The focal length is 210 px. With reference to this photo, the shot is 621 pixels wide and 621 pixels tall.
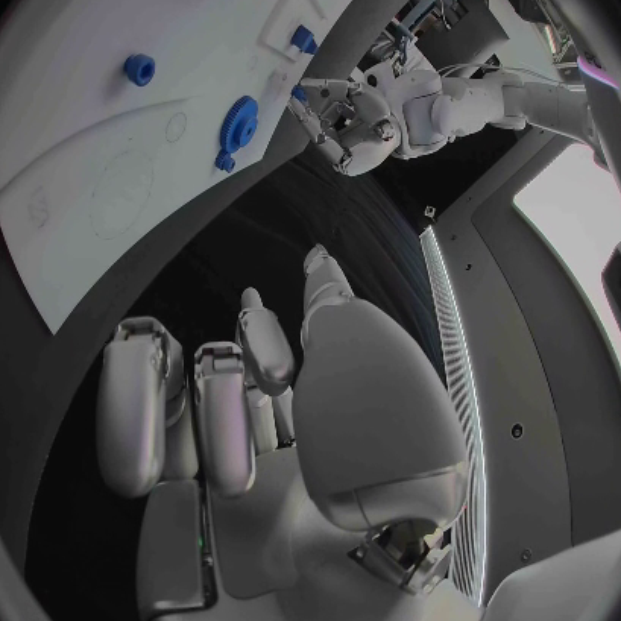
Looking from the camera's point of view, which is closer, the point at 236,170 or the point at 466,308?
the point at 236,170

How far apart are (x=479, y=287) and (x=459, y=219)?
1.01 metres

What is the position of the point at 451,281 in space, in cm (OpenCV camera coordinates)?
(162.7, -28.7, 202.6)

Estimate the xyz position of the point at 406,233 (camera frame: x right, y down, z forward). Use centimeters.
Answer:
(114.0, -75.3, 223.4)

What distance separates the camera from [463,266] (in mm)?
1938

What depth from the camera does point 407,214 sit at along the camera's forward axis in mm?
2653

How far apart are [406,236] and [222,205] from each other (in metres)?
2.31

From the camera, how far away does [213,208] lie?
1.078 feet

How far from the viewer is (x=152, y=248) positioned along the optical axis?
8.49 inches

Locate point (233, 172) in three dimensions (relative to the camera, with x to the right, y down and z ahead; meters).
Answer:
(-0.126, -0.183, 0.295)

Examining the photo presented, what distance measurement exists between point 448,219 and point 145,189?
3247 mm

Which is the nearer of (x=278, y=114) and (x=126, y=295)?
(x=126, y=295)

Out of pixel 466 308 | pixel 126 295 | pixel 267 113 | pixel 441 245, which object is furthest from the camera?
pixel 441 245

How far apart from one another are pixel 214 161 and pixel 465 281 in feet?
7.99

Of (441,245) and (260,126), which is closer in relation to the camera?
(260,126)

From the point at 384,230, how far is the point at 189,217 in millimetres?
1736

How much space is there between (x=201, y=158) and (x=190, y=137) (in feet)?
0.13

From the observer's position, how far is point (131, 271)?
0.19m

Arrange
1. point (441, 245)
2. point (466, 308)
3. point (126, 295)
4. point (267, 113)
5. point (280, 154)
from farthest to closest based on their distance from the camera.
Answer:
1. point (441, 245)
2. point (466, 308)
3. point (280, 154)
4. point (267, 113)
5. point (126, 295)

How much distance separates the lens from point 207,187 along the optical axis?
24.3 cm

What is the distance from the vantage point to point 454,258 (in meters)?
2.10

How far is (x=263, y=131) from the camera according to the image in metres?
0.30

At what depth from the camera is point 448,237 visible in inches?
90.84
